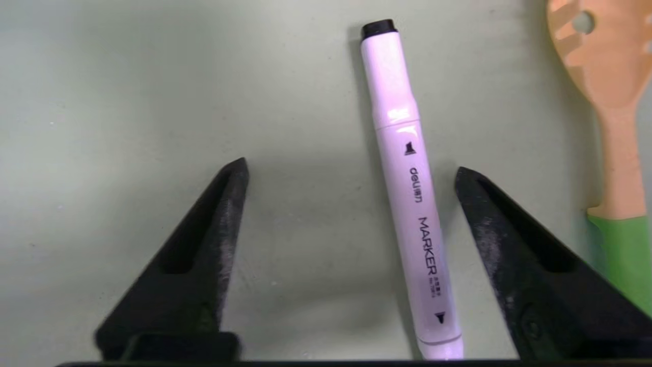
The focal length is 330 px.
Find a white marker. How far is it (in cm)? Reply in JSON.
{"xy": [414, 203], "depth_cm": 11.3}
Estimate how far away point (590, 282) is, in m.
0.071
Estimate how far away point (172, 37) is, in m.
0.121
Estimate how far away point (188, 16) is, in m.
0.121
